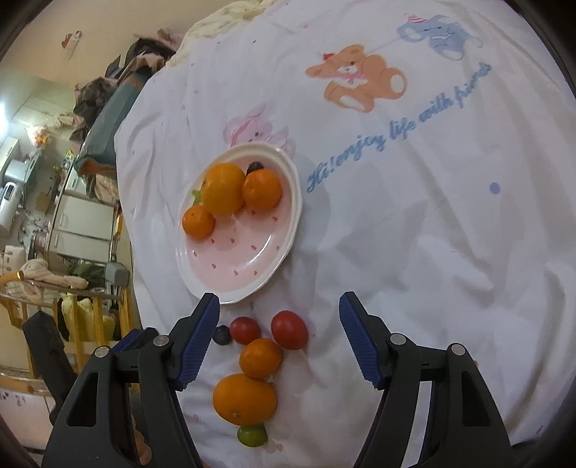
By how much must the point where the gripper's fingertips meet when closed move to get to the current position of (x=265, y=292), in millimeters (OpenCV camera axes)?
(-15, 17, 92)

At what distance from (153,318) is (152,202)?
0.22m

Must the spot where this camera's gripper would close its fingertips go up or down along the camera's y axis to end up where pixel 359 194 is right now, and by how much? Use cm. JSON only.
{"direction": "up", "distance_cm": 7.5}

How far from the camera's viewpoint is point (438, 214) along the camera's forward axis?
0.466 feet

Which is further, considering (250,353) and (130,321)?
(130,321)

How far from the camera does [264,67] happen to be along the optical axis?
0.30 metres

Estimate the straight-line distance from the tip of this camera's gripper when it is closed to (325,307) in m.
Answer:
0.07

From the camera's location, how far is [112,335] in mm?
1268

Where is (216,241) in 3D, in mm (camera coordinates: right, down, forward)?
(-83, 2, 283)

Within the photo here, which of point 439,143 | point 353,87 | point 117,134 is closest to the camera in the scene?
point 439,143

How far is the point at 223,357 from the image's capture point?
0.23 metres

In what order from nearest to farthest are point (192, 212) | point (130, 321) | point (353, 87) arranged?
point (353, 87)
point (192, 212)
point (130, 321)

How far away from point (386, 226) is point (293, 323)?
11.2 centimetres

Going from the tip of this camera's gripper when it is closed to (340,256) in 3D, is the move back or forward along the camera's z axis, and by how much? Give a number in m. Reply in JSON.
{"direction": "forward", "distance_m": 0.050}

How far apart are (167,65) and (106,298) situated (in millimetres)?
1396

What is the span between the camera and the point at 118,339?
132.6cm

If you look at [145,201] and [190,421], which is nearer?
[190,421]

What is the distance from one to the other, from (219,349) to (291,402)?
0.358ft

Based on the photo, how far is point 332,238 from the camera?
0.19 meters

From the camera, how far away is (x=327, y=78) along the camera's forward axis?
22.0cm

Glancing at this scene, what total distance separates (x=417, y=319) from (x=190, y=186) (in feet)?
1.04

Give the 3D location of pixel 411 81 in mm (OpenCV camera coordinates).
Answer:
(142, -170, 161)

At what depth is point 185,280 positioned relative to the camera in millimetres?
261

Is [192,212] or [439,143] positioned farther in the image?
[192,212]

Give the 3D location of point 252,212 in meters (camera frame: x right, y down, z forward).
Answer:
(-0.032, -0.032, 0.261)

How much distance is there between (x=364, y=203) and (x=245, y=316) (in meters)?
0.17

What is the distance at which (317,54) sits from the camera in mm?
238
